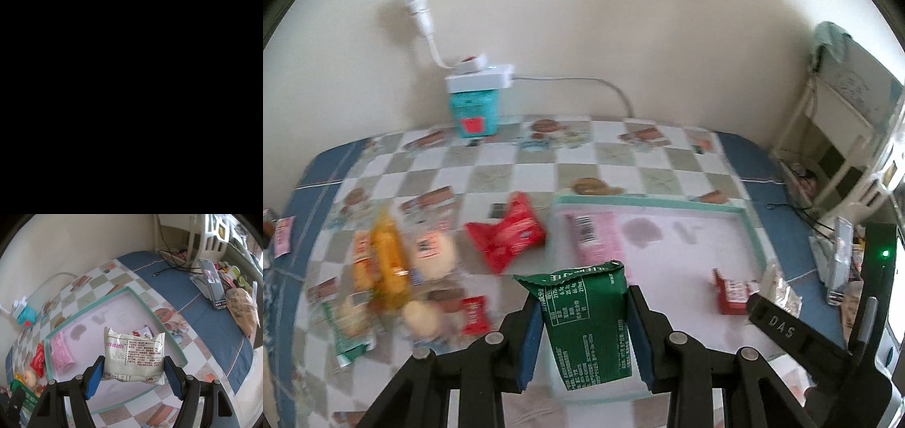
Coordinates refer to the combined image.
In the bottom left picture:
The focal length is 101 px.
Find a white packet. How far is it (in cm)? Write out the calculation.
Pixel: (134, 357)
Edges: (105, 353), (164, 357)
Apparent span = sqrt((164 - 105)**2 + (357 - 353)**2) = 59 px
Actual span ~ 6.4 cm
Distance from the camera = focal length * actual span / apparent span = 101 * 6.4 / 59 = 11.0 cm
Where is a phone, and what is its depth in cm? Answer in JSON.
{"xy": [212, 283], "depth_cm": 21.1}
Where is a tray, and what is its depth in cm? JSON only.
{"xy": [146, 308], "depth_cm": 22.4}
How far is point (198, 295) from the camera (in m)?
0.257
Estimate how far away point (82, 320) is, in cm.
25.5
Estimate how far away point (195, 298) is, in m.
0.252
